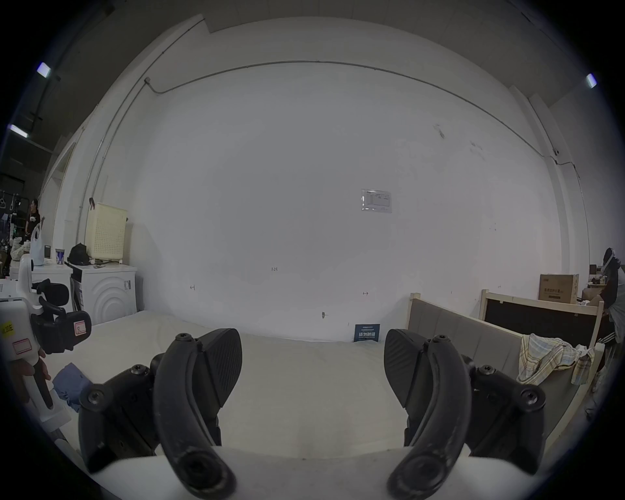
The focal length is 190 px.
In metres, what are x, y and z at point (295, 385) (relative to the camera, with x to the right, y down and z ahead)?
(-0.070, 0.554, 0.626)

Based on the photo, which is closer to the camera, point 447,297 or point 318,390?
point 318,390

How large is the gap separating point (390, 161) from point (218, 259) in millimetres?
1468

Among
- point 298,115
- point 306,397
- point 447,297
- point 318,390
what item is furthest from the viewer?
point 298,115

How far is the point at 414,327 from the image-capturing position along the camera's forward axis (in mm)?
968

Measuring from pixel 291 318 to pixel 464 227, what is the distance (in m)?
1.56

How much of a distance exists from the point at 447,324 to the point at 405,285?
519 millimetres

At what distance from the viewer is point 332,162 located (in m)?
1.24

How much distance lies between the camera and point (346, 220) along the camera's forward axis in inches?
47.82

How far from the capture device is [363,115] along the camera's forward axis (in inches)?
49.79

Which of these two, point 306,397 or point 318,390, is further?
point 318,390

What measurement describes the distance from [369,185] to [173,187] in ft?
5.27

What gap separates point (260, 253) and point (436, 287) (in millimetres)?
1311

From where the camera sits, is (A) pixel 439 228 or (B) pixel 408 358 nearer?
(B) pixel 408 358

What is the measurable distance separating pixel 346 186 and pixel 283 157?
51.0cm

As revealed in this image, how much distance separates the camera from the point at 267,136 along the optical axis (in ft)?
4.12

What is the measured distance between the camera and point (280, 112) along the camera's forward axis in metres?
1.26

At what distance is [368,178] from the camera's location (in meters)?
1.23

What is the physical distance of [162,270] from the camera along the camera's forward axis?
1.20m

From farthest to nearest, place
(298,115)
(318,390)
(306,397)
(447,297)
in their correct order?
(298,115)
(447,297)
(318,390)
(306,397)

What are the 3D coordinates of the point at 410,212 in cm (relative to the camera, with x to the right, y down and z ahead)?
(71.8, -27.8, 121.7)

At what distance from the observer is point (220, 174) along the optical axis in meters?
1.24

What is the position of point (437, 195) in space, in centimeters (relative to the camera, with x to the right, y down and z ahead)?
(100.4, -43.7, 122.5)
